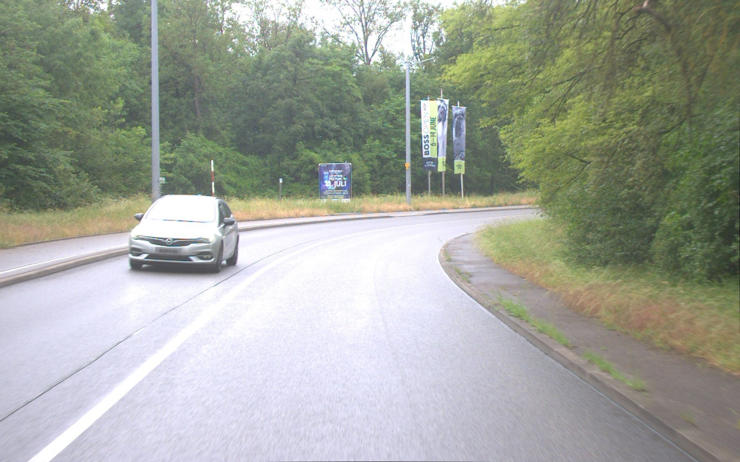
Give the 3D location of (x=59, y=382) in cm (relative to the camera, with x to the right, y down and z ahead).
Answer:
(-254, 128, 1088)

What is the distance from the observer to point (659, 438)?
8.99m

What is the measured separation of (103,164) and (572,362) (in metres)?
40.2

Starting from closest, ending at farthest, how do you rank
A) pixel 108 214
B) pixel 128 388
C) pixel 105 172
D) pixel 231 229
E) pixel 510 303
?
pixel 128 388
pixel 510 303
pixel 231 229
pixel 108 214
pixel 105 172

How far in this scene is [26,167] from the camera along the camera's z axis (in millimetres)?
44774

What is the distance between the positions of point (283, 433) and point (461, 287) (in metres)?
16.0

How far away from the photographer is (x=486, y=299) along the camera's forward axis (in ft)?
72.1

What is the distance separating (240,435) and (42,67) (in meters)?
36.4

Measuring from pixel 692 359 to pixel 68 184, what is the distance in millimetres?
38006

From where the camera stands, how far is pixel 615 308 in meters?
16.1

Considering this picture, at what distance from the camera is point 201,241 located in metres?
25.7

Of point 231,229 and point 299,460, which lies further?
point 231,229

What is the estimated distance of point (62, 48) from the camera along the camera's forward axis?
52804 millimetres

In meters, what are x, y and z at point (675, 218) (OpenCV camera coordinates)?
(5.15, -0.13, 22.09)

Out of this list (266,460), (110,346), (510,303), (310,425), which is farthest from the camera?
(510,303)

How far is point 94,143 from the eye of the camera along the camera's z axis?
51582 mm

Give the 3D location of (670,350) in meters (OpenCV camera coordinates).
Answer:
(3.06, 1.24, 13.34)

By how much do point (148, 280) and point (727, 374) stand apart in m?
13.1

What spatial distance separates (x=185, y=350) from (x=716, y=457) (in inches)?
266

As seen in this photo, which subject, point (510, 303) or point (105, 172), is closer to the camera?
point (510, 303)

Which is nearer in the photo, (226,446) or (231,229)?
(226,446)

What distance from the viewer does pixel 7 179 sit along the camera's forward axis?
41.4 metres

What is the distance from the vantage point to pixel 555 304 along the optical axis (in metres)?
19.6
